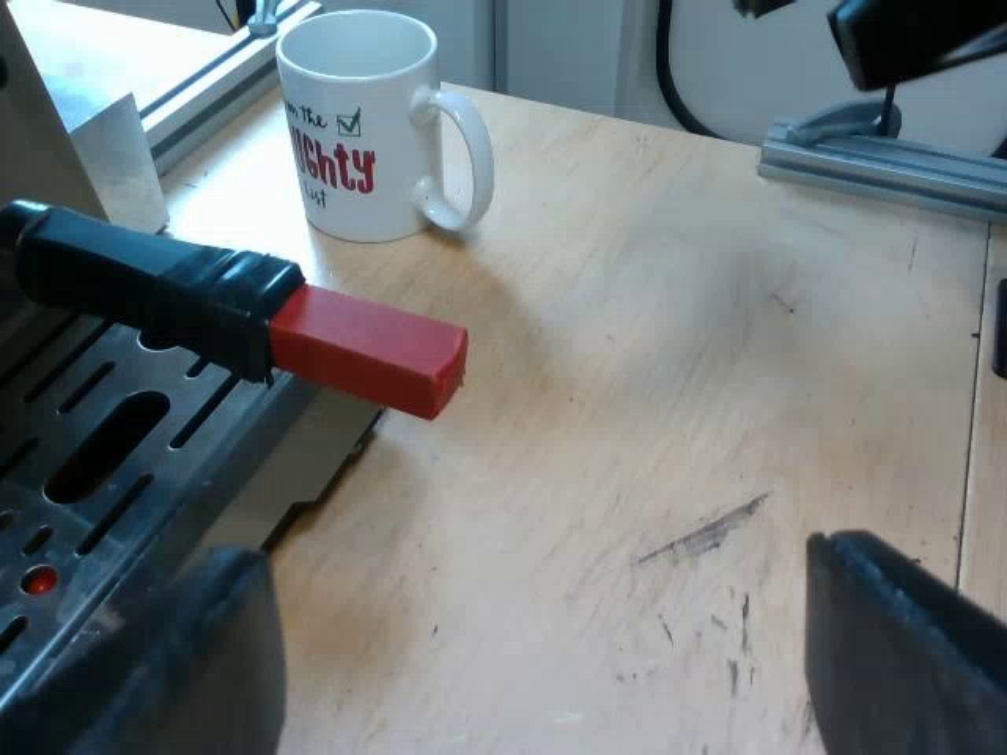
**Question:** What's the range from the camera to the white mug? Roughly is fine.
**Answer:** about 46 cm

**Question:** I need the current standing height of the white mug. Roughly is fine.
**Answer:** about 10 cm

